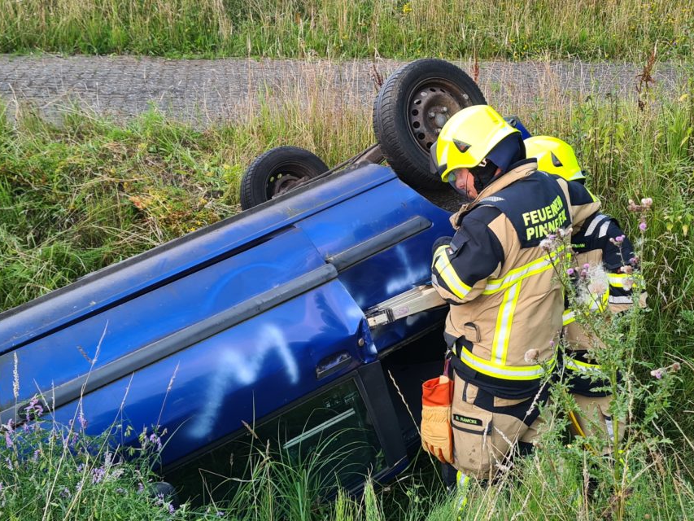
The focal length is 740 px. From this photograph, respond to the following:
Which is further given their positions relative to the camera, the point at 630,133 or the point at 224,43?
the point at 224,43

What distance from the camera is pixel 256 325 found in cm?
291

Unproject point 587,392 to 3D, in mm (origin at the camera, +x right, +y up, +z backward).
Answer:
(1104, -608, -3341)

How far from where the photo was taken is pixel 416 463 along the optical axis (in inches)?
150

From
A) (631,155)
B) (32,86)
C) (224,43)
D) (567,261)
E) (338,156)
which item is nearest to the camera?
(567,261)

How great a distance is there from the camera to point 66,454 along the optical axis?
246 centimetres

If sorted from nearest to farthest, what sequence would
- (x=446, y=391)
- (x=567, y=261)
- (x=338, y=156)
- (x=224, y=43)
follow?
(x=567, y=261), (x=446, y=391), (x=338, y=156), (x=224, y=43)

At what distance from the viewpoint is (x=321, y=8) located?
28.4ft

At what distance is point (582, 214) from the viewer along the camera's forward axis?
10.8ft

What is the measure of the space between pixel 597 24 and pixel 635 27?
471 mm

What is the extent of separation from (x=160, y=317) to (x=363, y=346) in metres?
0.81

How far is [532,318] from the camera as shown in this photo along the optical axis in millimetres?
3015

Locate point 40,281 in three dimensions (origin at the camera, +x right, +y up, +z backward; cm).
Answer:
(-197, -13, -484)

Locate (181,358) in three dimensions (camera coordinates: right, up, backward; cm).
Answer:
(-62, -37, -280)

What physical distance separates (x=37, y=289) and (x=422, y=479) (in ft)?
9.08

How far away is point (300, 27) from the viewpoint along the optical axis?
7.88 metres

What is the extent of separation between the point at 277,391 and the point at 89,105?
14.5 ft

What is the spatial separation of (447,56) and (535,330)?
5.73 metres

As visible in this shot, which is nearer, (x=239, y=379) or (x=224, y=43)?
(x=239, y=379)

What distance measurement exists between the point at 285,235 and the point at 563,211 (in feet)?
3.99

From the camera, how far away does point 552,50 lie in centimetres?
811

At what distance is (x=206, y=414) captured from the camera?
2.75 metres

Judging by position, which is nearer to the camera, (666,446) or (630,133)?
(666,446)
